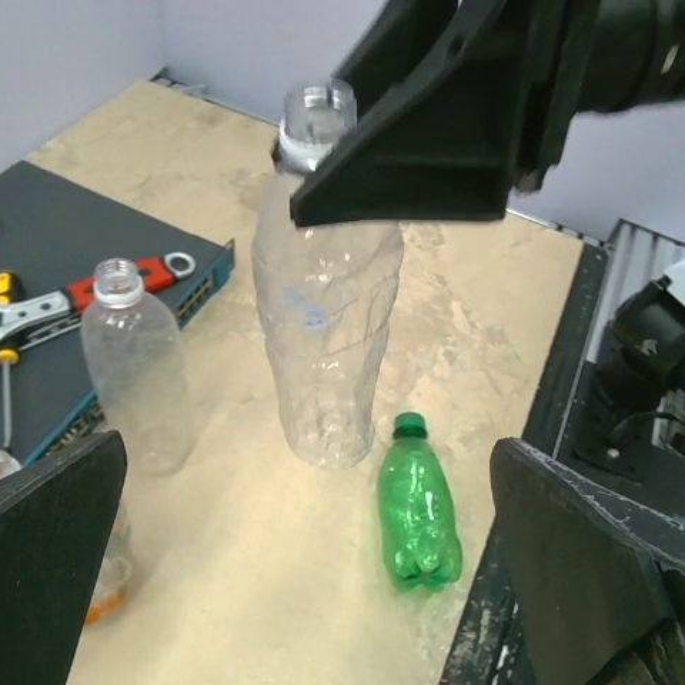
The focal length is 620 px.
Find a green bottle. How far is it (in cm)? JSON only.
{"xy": [423, 550], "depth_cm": 48.0}
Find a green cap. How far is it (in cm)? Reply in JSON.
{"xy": [410, 421], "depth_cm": 56.8}
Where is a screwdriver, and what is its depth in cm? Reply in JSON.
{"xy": [6, 284], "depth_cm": 56.4}
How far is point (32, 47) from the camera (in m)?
0.741
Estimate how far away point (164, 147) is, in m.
0.837
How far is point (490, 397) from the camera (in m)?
0.634
